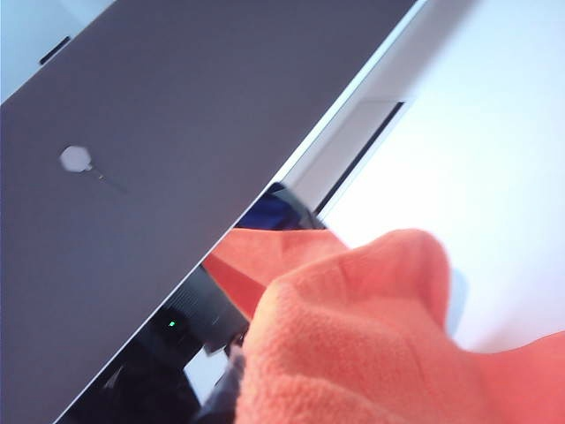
### How far is the spot at pixel 470,334 from where the picture was taken?
~33.7 centimetres.

### Let me know the depth of the spot at pixel 186,246.
~59.4 centimetres.

### Which is at a greater distance from the camera, the spot at pixel 510,227 or the spot at pixel 239,153?
The spot at pixel 239,153.

### Tell me the distance from the camera to the spot at pixel 82,146.
~48.7 centimetres.

